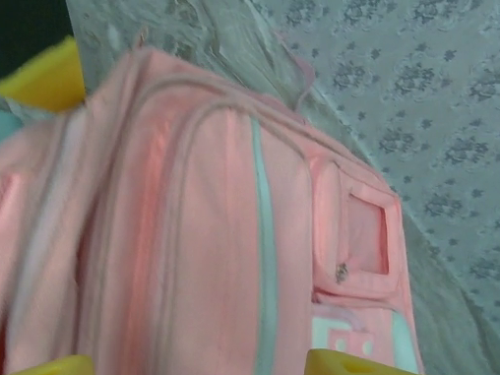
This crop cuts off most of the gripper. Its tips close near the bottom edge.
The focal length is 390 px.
distance camera to the bag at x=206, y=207	19.9 centimetres
TCP lateral offset to the bag	right 0.5 centimetres
